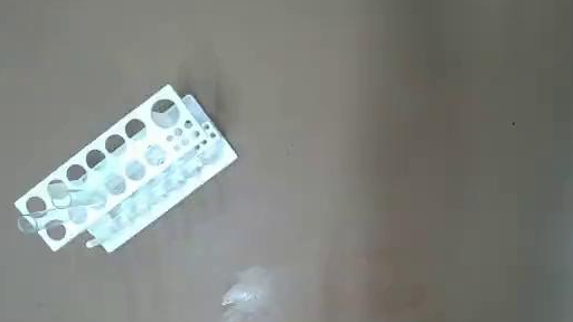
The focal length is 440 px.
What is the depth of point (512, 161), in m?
0.575
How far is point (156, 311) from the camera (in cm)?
60.4
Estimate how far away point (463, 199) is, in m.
0.584
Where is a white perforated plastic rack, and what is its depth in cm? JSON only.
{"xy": [165, 149], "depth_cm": 47.1}
